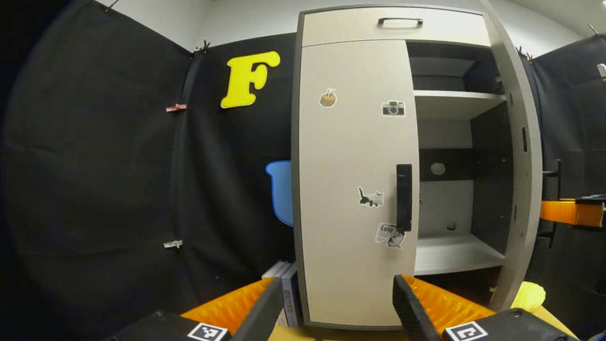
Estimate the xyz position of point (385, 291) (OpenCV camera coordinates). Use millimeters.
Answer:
(187, 334, 453)

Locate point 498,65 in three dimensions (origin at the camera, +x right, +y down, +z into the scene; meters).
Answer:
(0.443, -0.289, 0.334)

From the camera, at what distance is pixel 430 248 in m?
0.568

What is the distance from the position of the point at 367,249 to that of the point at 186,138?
0.985m

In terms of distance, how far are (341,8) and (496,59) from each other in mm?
445

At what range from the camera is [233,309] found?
9.9 cm

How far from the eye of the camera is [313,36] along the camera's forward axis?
507 millimetres

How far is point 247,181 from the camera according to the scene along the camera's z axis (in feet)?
3.259

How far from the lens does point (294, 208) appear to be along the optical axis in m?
0.504

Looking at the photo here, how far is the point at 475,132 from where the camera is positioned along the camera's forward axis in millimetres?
588

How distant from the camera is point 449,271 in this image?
41.1 centimetres

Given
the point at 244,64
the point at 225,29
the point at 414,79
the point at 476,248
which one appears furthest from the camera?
the point at 225,29

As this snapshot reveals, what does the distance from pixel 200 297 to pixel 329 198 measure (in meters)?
1.057

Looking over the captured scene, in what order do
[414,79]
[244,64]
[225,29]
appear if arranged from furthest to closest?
[225,29]
[244,64]
[414,79]

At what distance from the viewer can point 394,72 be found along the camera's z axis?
440mm

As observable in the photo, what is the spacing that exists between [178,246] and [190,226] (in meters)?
0.142

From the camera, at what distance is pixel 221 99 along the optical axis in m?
1.016

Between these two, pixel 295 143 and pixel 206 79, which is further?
pixel 206 79

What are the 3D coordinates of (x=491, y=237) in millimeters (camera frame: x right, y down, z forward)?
(520, 219, 455)

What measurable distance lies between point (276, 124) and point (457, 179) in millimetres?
753

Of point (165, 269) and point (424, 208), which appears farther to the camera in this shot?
point (165, 269)

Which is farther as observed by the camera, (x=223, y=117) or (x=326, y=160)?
(x=223, y=117)

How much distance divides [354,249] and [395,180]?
194mm
